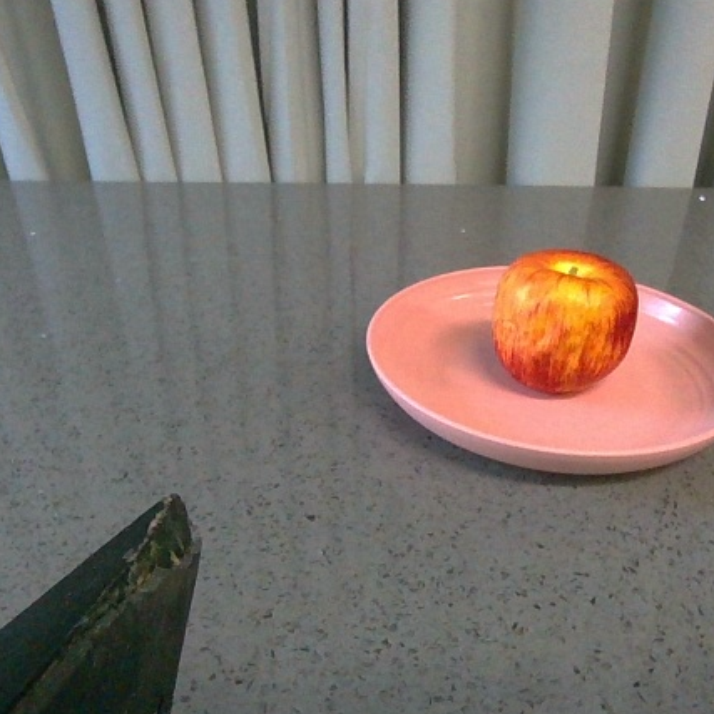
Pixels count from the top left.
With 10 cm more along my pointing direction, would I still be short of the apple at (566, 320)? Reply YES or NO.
YES
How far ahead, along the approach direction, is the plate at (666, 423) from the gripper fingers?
18 cm
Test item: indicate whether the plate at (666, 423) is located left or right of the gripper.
right
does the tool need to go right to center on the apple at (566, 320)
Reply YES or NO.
YES
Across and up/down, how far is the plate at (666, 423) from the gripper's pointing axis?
12 cm to the right, 11 cm down
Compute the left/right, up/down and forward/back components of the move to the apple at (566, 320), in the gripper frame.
7 cm to the right, 6 cm down, 19 cm forward
